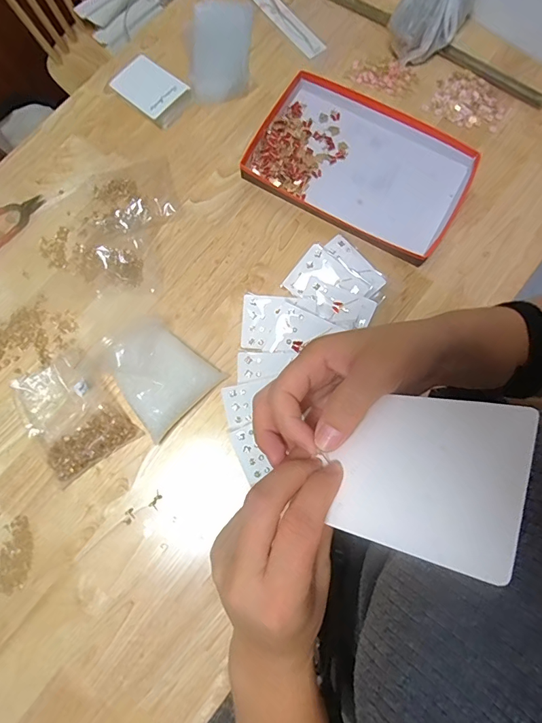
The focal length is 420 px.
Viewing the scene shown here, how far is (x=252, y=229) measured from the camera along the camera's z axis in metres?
0.671

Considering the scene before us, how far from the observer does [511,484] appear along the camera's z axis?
0.178 meters

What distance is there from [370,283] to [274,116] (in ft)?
1.090

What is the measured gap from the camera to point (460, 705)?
192mm

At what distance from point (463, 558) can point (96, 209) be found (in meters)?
0.706

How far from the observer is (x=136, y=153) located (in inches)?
27.38

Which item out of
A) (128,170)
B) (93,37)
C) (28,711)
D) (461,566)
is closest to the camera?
(461,566)

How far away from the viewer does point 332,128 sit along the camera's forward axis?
70.1 centimetres

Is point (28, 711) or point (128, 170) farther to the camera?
point (128, 170)

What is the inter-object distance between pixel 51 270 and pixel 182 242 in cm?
20.8

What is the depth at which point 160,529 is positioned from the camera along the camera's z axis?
57.4cm

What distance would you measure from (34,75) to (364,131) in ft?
3.497

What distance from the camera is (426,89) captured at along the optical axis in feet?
2.361

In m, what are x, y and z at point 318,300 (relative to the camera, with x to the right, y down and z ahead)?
(0.071, -0.091, 0.620)

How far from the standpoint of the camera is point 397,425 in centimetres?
22.3

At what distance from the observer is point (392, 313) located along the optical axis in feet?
2.107

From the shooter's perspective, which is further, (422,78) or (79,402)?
(422,78)

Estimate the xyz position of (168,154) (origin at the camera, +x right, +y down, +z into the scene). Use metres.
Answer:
(-0.173, -0.347, 0.696)

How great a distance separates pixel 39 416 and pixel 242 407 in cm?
30.0

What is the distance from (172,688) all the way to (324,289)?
574 mm

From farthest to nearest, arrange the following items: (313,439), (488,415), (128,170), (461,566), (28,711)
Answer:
(128,170) > (28,711) > (313,439) > (488,415) > (461,566)

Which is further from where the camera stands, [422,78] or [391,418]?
[422,78]

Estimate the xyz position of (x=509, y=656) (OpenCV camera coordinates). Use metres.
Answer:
(0.110, 0.136, 0.192)
